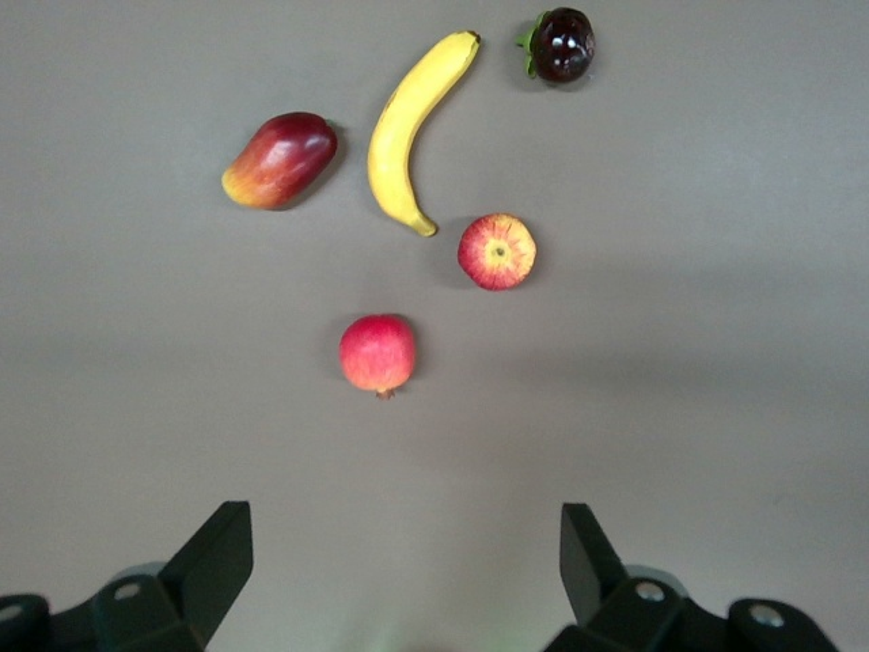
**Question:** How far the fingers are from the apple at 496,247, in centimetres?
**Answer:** Around 35.7 cm.

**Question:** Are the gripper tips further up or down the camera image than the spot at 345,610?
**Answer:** Up.

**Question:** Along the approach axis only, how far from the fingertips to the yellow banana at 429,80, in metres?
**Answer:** Around 0.342 m.

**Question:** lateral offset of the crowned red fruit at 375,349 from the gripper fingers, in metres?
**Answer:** 0.052 m to the left.

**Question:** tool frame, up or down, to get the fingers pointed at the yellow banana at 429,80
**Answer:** Up.

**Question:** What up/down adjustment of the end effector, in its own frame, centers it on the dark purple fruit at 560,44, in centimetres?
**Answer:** 28.6 cm up.

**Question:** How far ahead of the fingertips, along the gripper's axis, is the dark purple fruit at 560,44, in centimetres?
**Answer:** Around 31.8 cm.

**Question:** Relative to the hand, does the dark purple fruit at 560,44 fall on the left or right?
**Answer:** Right.

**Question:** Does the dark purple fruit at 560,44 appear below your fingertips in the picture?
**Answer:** No.

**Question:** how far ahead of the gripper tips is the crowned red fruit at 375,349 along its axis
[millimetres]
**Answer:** Around 352 mm.

